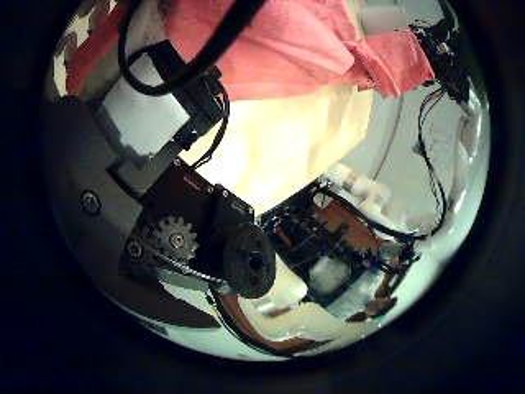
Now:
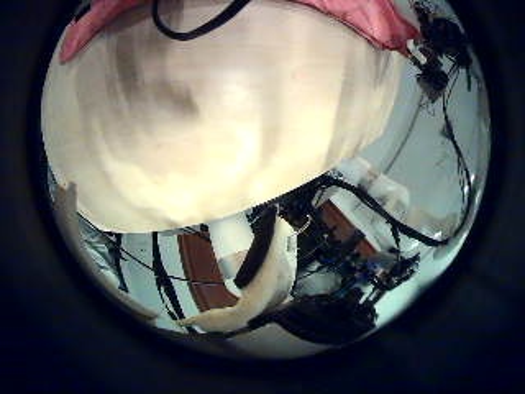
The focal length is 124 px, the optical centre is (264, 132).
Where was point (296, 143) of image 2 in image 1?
[279, 171]
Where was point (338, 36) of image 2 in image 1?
[296, 102]
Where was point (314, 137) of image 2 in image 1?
[291, 164]
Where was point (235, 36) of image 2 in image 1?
[235, 135]
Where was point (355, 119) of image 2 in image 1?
[325, 141]
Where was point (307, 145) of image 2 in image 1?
[288, 170]
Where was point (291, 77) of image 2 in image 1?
[267, 142]
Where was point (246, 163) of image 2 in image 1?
[251, 188]
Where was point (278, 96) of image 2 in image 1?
[262, 153]
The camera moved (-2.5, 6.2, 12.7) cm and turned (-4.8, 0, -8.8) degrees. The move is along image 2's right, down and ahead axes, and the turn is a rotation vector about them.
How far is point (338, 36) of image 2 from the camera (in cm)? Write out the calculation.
Match in image 1: (296, 102)
Lens distortion: too large to triangulate
Estimated depth ≈ 13.1 cm
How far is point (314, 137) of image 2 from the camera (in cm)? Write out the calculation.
Match in image 1: (291, 164)
Lens distortion: small
Without the rotation = (291, 164) rotated by (4.8, 0, 8.8) degrees = (286, 157)
Disparity in x = 286 - 314 = -28 px
Pixels from centre = 286 - 264 = 22 px
Depth = (focal length × move right - pixels from centre × move ahead) / disparity = (124 × (-2.5) - 22 × 12.7) / (-28) = (-310 - 279.4) / (-28) = -589.4 / (-28) = 21.1 cm
